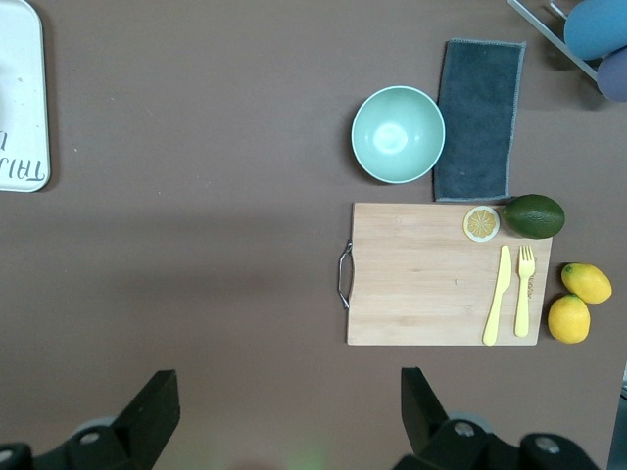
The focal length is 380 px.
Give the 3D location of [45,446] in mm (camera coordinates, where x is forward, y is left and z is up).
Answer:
(640, 460, -359)

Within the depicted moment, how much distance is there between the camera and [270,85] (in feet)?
1.830

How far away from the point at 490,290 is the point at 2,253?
77.5 cm

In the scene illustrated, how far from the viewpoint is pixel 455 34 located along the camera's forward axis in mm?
558

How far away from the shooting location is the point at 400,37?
0.555m

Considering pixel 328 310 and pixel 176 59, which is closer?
pixel 176 59

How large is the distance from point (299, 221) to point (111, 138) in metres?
0.307

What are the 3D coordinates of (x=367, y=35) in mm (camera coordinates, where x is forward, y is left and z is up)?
(553, -77, 295)

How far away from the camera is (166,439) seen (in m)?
0.137

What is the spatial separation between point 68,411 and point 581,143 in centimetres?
94.9

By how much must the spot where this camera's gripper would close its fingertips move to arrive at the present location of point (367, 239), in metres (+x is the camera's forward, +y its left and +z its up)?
(0.431, -0.092, 0.055)

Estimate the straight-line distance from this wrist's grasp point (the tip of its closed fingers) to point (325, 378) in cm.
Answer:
51.4

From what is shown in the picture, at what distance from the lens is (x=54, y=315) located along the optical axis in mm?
602

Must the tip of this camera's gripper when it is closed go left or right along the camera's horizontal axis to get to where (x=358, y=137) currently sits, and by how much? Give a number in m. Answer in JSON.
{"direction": "right", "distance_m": 0.072}

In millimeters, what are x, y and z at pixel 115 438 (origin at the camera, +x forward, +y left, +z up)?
(105, 56, -56)

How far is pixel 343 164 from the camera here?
58.4 cm

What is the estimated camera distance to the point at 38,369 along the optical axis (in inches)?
24.28

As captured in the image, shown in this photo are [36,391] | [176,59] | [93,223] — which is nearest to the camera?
[176,59]

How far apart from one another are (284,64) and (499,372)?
2.036 ft

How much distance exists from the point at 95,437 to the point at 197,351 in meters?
0.555

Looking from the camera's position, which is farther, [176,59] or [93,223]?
[93,223]

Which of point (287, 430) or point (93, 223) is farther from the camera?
point (287, 430)

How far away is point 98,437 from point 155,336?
0.562 metres

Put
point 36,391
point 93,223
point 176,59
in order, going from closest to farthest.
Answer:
1. point 176,59
2. point 93,223
3. point 36,391

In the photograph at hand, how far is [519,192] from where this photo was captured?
1.983 ft

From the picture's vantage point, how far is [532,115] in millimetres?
584

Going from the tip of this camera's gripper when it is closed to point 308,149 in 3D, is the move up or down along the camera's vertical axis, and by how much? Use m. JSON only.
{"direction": "up", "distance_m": 0.192}
